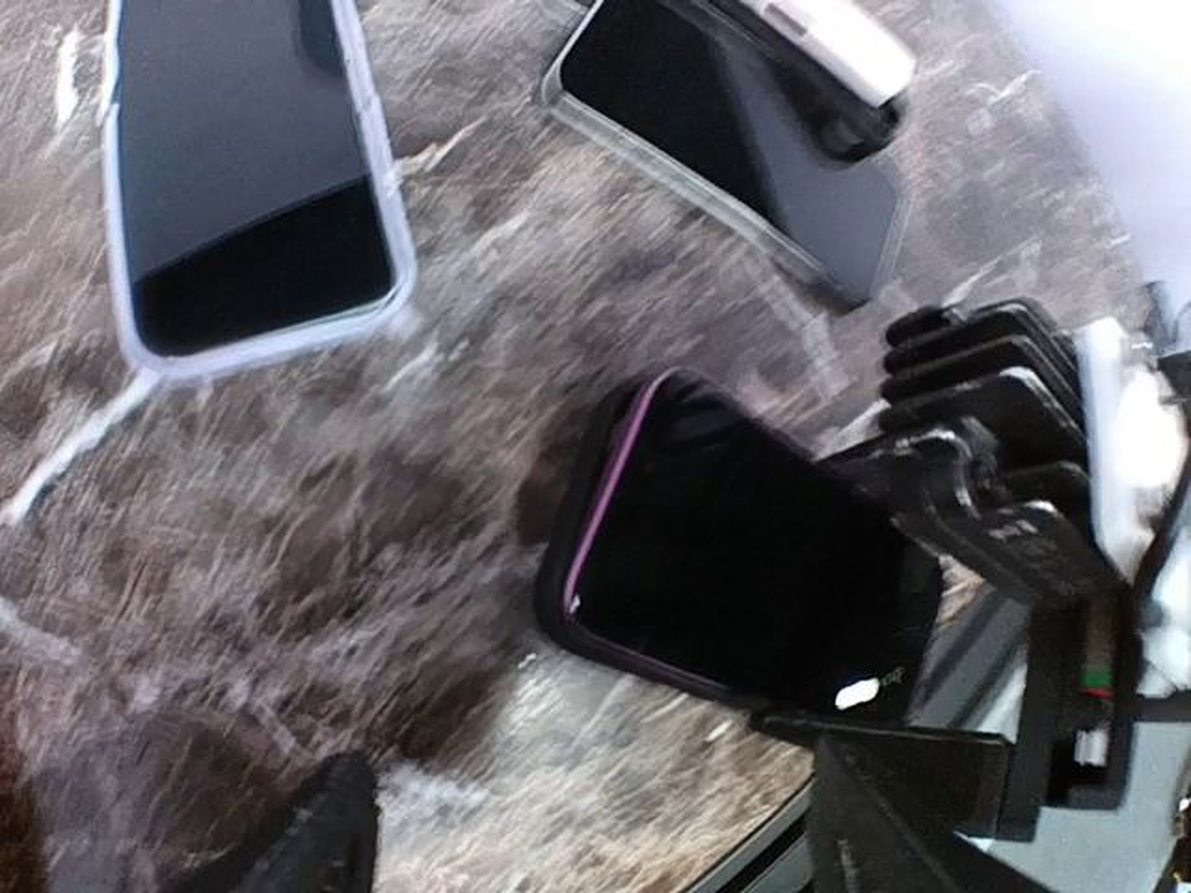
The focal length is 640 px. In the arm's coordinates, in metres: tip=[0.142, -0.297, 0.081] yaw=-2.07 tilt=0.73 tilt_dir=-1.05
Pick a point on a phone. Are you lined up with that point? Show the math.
Phone: at (263, 246)
Where the gripper would land if it went straight down: (480, 706)
Gap right in the picture: about -0.060 m
Gap up in the picture: about 0.113 m
Picture right, in the arm's axes = (cos(yaw), sin(yaw)) = (cos(-2.07), sin(-2.07)) = (-0.479, -0.878)
Picture up, in the arm's axes = (-sin(yaw), cos(yaw)) = (0.878, -0.479)
Move = gap right * picture right + gap up * picture up = -0.060 * (-0.479, -0.878) + 0.113 * (0.878, -0.479) = (0.128, -0.001) m
Target = tip + move = (0.142, -0.297) + (0.128, -0.001) = (0.270, -0.298) m
Distance to move = sqrt(0.128^2 + (-0.001)^2) = 0.128 m
Lined up (within 0.02 m)? 0.128 >= 0.02, so no
